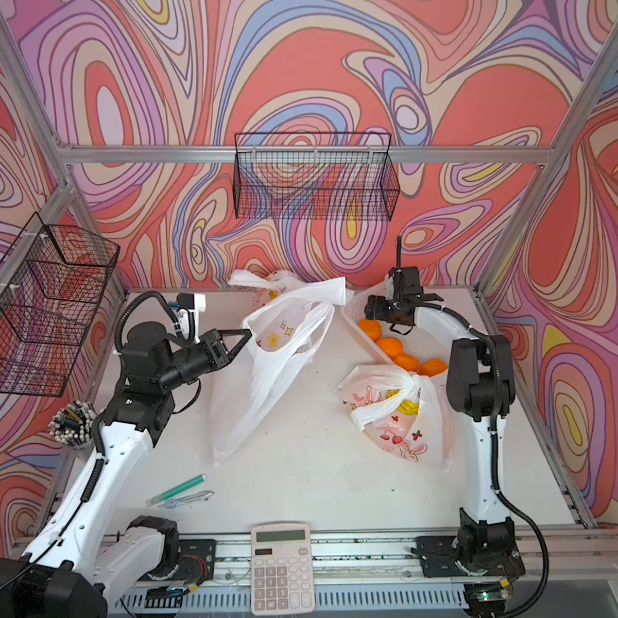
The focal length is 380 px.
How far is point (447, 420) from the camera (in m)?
0.81
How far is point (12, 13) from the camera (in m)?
0.71
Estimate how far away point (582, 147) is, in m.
0.85
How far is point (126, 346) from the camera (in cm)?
54.1
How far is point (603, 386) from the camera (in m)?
0.79
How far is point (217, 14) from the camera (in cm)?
73.7
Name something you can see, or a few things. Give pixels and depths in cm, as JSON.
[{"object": "green pen", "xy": [152, 499], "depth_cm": 81.2}, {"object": "white desk calculator", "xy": [282, 561], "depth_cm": 73.0}, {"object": "cup of pens", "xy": [69, 421], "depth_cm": 77.1}]
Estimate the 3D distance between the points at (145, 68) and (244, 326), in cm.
59.5
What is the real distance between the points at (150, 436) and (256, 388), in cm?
19.9
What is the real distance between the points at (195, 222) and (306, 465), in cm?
72.4
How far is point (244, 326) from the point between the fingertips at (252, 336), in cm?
2.4
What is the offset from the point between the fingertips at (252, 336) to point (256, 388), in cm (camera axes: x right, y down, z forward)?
1.1, 9.2, -3.6
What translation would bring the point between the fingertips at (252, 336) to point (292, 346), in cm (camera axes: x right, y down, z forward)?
7.4, 1.5, -7.7
